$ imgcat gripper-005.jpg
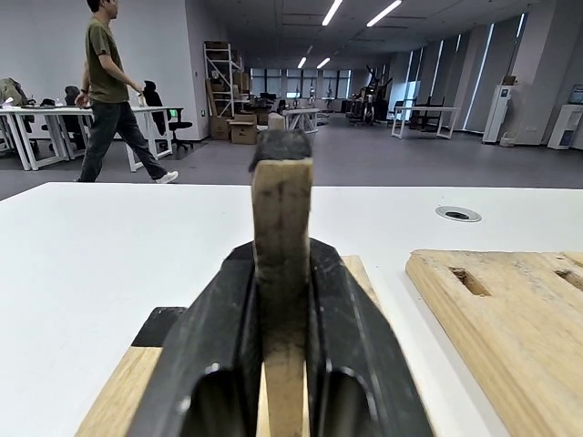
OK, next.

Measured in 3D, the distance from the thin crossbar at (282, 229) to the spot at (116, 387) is 5.6 in.
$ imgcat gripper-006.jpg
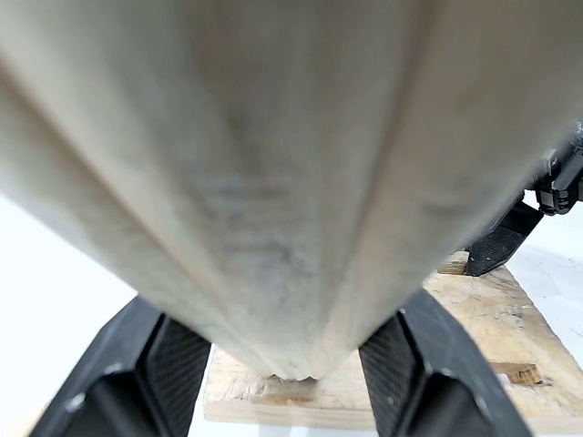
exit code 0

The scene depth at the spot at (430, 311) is 2.5 in.
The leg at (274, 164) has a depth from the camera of 1.5 in.
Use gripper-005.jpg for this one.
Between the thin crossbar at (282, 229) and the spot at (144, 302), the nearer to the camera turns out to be the thin crossbar at (282, 229).
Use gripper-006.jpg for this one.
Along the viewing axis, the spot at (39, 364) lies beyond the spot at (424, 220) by 4.4 in.
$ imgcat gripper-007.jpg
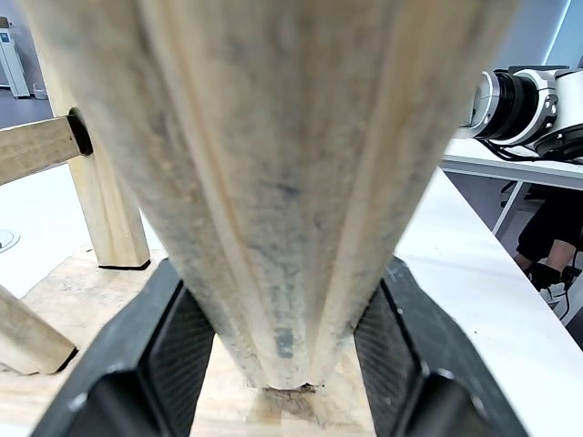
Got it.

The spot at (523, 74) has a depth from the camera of 10.8 in.
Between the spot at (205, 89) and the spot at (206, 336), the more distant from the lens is the spot at (206, 336).
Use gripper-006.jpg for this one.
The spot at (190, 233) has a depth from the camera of 1.8 in.
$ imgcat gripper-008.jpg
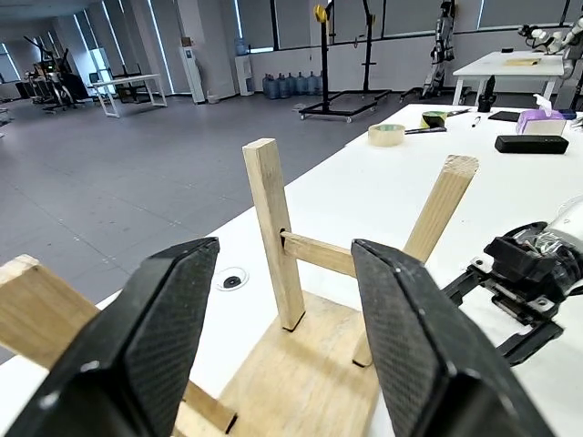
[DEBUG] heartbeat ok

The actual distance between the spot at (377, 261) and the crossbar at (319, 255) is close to 7.1 in.
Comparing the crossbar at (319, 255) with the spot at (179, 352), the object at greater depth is the crossbar at (319, 255).
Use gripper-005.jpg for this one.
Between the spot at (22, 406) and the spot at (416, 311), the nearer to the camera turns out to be the spot at (22, 406).
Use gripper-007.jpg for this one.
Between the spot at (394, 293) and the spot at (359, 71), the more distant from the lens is the spot at (394, 293).
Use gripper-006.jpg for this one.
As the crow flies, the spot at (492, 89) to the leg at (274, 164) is 1.1 in.
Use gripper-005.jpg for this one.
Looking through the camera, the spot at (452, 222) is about 15.0 in away.
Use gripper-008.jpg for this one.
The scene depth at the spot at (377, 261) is 3.1 in.
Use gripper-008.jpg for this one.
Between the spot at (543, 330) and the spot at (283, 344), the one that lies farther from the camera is the spot at (283, 344).
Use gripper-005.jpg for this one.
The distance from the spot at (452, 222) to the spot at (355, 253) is 7.0 in.
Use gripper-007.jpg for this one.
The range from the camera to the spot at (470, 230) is 15.7 in.
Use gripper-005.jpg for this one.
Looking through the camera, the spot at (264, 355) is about 3.0 in away.
